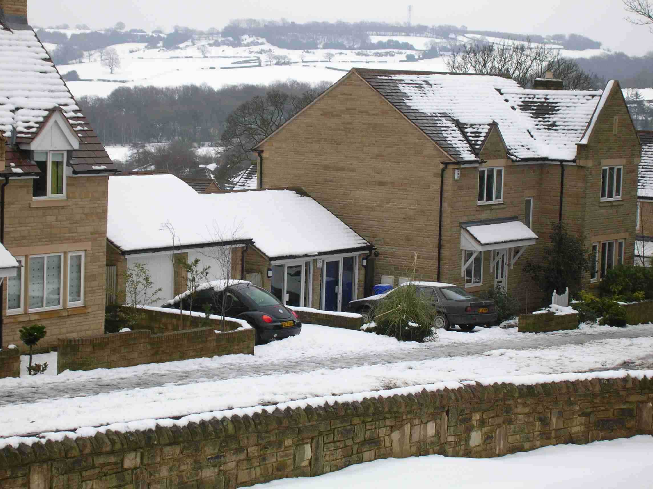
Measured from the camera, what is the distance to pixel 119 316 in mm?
25048

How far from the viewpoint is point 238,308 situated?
2416 cm

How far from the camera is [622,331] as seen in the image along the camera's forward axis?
29811 millimetres

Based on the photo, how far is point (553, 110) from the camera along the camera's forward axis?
38624 millimetres

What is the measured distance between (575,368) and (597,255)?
18.3 metres

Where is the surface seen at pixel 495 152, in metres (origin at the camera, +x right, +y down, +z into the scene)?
(5.85, -3.18, 34.75)

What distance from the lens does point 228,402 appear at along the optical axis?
14578 millimetres

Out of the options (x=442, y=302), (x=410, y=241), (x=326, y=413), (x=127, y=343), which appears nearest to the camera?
(x=326, y=413)

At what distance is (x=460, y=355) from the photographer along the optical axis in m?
23.2

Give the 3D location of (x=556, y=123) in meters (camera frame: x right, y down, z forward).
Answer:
(8.70, -4.59, 37.87)

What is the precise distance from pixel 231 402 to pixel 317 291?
17831 mm

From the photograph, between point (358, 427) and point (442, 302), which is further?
point (442, 302)

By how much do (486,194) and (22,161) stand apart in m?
17.7

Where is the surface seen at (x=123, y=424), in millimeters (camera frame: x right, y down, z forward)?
(-2567, 2279, 12704)

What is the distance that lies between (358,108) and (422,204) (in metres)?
4.16

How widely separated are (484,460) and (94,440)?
676cm

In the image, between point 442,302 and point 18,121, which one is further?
point 442,302

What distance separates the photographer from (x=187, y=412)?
1375cm

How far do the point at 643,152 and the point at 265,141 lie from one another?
21.4 meters

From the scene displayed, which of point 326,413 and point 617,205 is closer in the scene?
point 326,413

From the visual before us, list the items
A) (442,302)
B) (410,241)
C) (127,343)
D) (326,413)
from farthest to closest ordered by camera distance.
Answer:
(410,241), (442,302), (127,343), (326,413)

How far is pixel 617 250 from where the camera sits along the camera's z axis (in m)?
39.1

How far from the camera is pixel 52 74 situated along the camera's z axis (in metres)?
24.3
